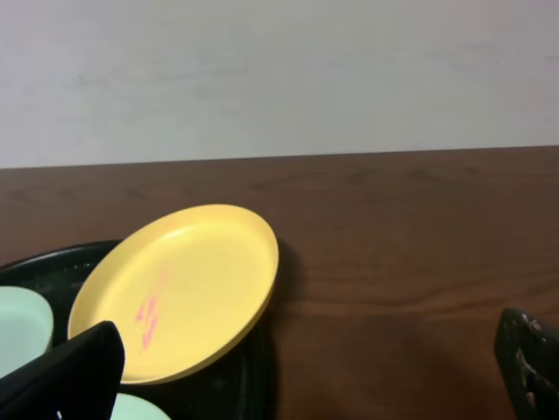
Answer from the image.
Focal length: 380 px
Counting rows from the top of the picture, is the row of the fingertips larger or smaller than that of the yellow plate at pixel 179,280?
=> The row number is larger for the fingertips.
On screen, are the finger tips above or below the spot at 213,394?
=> The finger tips appear above the spot at 213,394 in the image.
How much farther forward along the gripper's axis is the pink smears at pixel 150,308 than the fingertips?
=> Roughly 19.2 cm.
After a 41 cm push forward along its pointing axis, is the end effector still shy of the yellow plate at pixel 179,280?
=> no
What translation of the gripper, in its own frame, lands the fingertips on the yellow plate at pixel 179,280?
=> Shift 11.2 cm left, 13.5 cm down and 21.9 cm forward.
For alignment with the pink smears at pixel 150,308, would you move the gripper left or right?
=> For the pink smears at pixel 150,308, it's left.
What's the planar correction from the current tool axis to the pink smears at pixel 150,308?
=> In gripper coordinates, pointing the fingers straight at the pink smears at pixel 150,308 calls for a shift of 13.1 cm left and 14.6 cm down.
